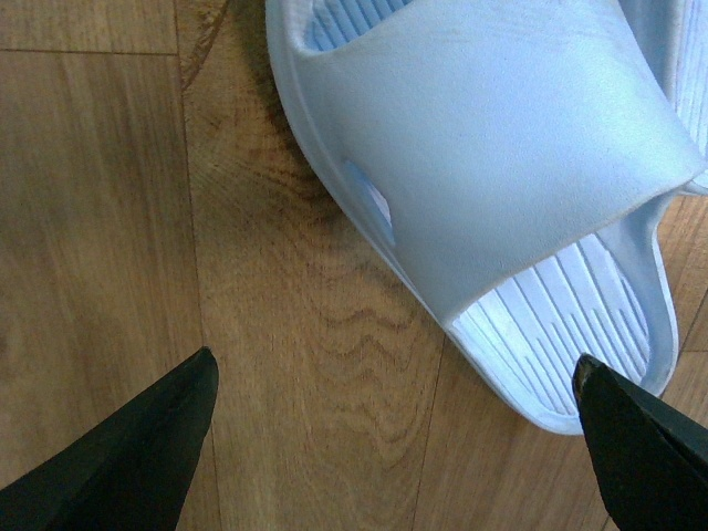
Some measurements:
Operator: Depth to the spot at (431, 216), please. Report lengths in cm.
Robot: Approx. 11.3 cm
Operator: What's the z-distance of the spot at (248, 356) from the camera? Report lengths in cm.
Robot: Approx. 19.1 cm
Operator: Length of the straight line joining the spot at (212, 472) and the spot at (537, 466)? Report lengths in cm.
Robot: Approx. 17.2 cm
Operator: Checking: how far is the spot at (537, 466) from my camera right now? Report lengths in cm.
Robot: Approx. 24.0 cm
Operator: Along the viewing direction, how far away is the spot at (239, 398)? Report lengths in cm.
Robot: Approx. 20.0 cm
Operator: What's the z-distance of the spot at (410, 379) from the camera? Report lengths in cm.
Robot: Approx. 20.7 cm
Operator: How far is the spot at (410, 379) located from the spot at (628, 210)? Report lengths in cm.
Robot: Approx. 13.1 cm
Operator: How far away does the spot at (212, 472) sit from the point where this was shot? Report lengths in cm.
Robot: Approx. 21.6 cm
